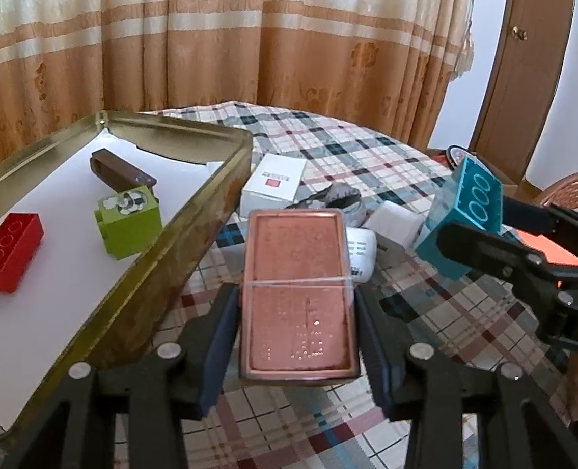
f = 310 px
1. The brown bar at [121, 171] and the green box at [129, 225]: which is further from the camera?
The brown bar
2. Tell me whether the plaid tablecloth at [305, 441] is closer to the camera than the gold tin tray at [183, 268].
Yes
3. how far the plaid tablecloth at [305, 441] from the white box at [272, 185]
(in centimeters)
18.4 centimetres
4. Where along the depth axis is the white box at [272, 185], counting from the camera, in centimeters?
24.5 centimetres
